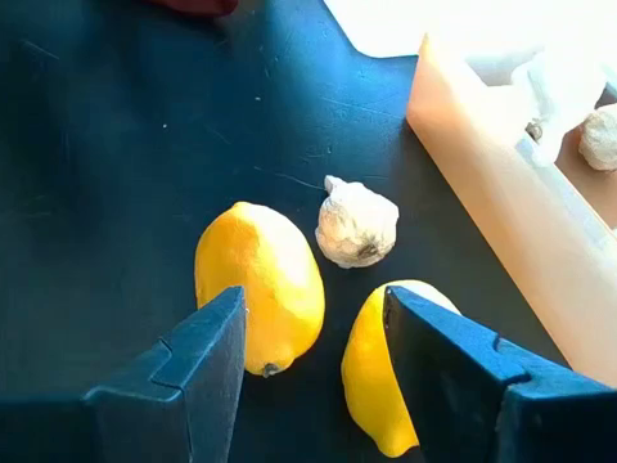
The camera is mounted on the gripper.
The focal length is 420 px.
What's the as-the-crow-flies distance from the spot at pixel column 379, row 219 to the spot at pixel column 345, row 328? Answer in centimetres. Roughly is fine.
5
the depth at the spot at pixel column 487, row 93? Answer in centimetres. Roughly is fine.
22
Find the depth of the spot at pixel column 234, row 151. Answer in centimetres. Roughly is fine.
26
